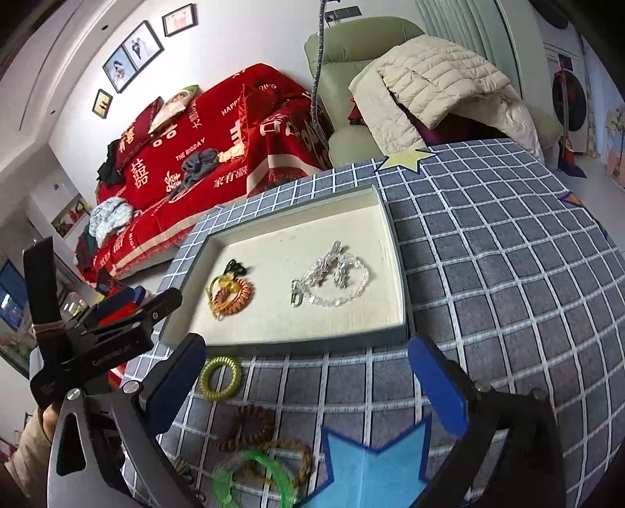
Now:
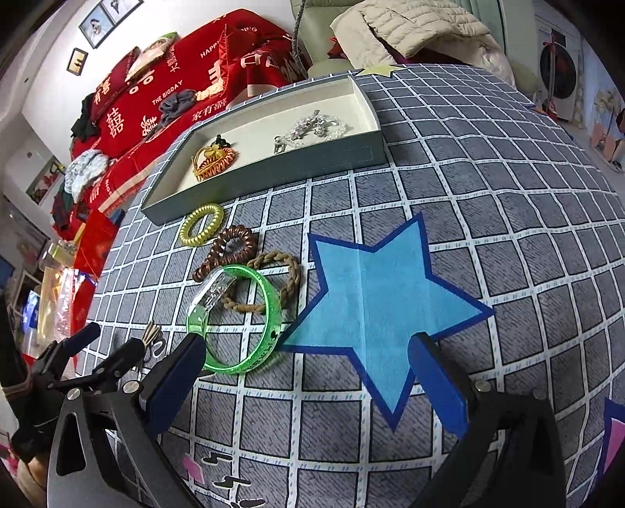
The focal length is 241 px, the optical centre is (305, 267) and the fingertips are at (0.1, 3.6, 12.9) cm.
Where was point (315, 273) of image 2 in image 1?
[324, 465]
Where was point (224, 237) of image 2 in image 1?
[241, 415]
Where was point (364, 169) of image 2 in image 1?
[383, 349]
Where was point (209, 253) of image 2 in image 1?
[228, 429]
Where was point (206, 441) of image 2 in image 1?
out of view
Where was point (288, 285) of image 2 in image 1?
[300, 474]
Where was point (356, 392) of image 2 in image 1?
out of view
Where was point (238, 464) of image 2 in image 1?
out of view
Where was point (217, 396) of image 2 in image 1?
out of view
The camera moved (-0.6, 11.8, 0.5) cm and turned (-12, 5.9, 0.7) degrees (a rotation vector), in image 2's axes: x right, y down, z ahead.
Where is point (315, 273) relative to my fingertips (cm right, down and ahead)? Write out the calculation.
Match in image 1: (324, 465)
Lens distortion: too large to triangulate
Depth by eye ~ 16.4 cm
Right of the camera = (x - centre x) * depth / focal length = (315 - 305) * 16.4 / 241 = 0.7 cm
Down from the camera = (y - centre y) * depth / focal length = (273 - 267) * 16.4 / 241 = 0.4 cm
Offset = (right, down, depth) - fingertips = (0.7, 0.4, 16.4) - (0.1, 3.6, 12.9) = (0.6, -3.2, 3.5) cm
Between the fingers? no
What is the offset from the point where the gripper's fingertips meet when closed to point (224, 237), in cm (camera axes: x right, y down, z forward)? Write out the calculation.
Match in image 1: (241, 415)
Lens distortion: too large to triangulate
Depth by eye ~ 19.4 cm
Right of the camera ~ -6.9 cm
Down from the camera ~ -2.5 cm
Offset = (right, down, depth) - fingertips = (-6.9, -2.5, 19.4) - (0.1, 3.6, 12.9) = (-7.0, -6.1, 6.5) cm
Between the fingers? no
